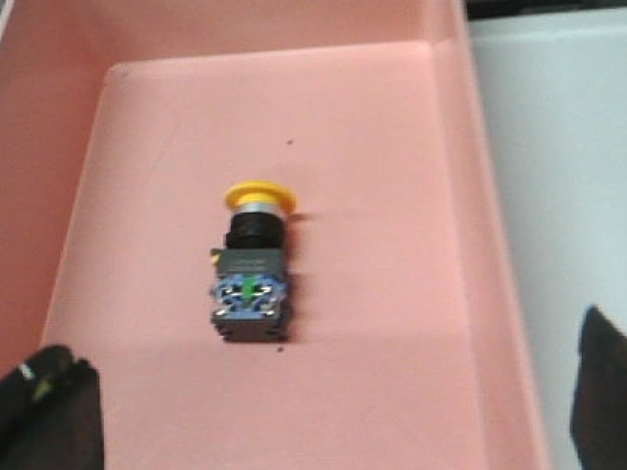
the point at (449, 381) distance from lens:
34.8 cm
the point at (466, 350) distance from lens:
35.6 cm
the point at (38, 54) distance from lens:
40.4 cm
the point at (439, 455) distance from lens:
32.9 cm
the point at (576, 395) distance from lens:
11.6 cm
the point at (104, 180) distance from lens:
44.1 cm
